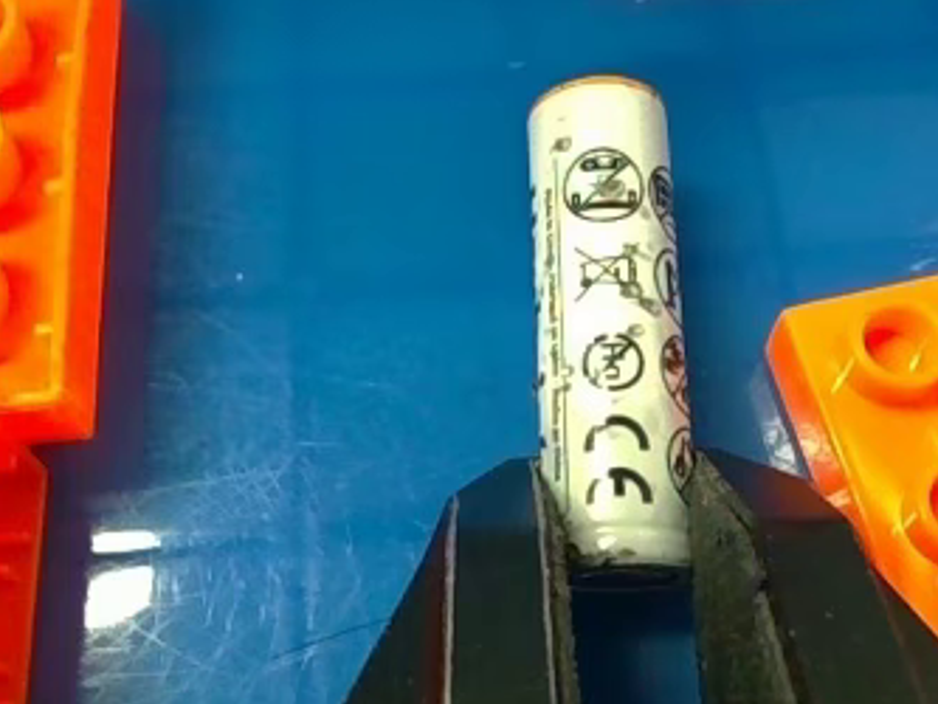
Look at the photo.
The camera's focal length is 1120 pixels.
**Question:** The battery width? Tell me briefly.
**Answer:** In reality, the battery is 13 millimeters wide.

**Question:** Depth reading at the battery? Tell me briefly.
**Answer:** In camera coordinates, the battery has a depth of 100 millimeters.

